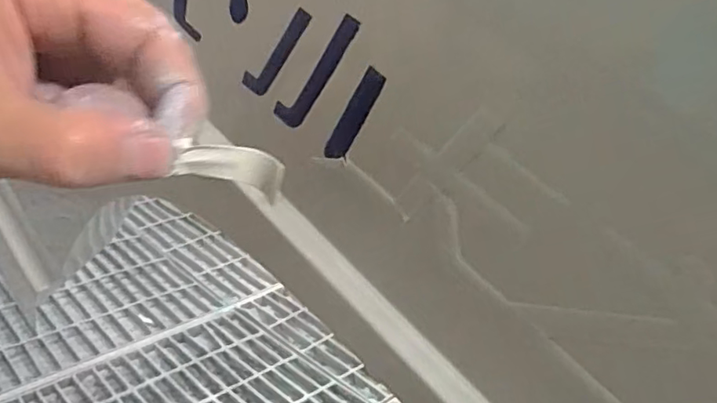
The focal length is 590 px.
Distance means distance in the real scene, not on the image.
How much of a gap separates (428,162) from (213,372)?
128.9 cm

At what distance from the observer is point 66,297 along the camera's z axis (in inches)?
64.27

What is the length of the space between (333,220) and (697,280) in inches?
5.38

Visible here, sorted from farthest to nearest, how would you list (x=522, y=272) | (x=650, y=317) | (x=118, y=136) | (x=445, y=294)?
(x=445, y=294) > (x=522, y=272) > (x=650, y=317) > (x=118, y=136)

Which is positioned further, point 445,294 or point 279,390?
point 279,390

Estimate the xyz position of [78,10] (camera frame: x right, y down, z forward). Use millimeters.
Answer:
(-75, -51, 157)

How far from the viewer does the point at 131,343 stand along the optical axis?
56.69 inches

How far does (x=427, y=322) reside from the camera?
0.775 ft

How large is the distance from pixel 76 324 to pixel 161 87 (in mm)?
1560

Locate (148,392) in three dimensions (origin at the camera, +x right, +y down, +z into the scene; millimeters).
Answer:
(-465, 424, 1305)

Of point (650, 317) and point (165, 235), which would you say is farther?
point (165, 235)

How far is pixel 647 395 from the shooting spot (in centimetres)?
18.5

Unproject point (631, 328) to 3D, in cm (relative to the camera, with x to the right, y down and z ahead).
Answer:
(8.3, 3.9, 18.3)

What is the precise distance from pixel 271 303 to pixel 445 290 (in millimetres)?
1461

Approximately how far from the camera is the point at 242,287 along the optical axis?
1784 mm

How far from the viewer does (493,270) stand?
211 mm

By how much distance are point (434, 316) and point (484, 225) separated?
0.046m

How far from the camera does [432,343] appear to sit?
9.28 inches

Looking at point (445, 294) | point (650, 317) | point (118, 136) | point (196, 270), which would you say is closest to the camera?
point (118, 136)

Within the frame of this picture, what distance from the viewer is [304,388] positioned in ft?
4.350

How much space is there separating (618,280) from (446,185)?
6.4 cm

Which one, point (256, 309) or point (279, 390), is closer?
point (279, 390)

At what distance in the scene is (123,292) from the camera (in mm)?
1709
